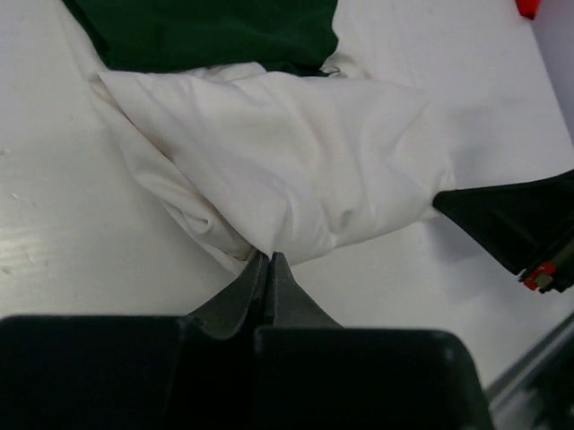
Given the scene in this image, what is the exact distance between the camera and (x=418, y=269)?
0.939ft

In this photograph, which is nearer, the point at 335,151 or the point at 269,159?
the point at 269,159

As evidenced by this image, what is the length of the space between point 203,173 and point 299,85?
9.2 cm

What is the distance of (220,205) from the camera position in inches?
6.66

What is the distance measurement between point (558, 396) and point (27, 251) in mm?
456

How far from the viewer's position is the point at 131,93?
0.18 m

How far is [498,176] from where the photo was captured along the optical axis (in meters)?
0.39

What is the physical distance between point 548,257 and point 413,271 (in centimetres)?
9.3

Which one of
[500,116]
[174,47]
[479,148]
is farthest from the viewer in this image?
[500,116]

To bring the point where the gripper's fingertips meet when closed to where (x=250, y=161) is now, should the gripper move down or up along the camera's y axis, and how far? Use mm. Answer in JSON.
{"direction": "up", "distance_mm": 47}

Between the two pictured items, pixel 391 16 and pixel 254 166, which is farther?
pixel 391 16

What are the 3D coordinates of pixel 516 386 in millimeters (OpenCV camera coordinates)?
(211, 155, 318)

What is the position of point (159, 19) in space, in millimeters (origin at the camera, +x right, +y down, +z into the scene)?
(-76, -118, 207)

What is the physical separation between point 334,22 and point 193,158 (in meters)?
0.20

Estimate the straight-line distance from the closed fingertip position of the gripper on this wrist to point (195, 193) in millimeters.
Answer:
57

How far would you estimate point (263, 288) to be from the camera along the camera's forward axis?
4.00 inches

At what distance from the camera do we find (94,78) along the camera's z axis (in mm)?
185

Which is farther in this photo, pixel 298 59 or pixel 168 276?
pixel 298 59

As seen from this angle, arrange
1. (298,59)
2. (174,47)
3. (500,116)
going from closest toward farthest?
(174,47) < (298,59) < (500,116)

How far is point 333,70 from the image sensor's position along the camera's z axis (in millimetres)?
281

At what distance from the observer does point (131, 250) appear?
180 millimetres

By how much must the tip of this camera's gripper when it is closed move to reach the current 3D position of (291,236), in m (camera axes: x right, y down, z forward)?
(0.009, -0.008, 0.029)

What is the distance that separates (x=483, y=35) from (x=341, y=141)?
0.36 m

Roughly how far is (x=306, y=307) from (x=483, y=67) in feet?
1.51

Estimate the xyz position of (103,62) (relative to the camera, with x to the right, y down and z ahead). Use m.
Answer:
(-0.100, -0.085, 0.191)

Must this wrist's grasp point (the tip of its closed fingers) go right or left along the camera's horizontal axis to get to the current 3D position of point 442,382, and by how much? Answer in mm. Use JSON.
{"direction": "right", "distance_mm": 20}

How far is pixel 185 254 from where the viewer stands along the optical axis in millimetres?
193
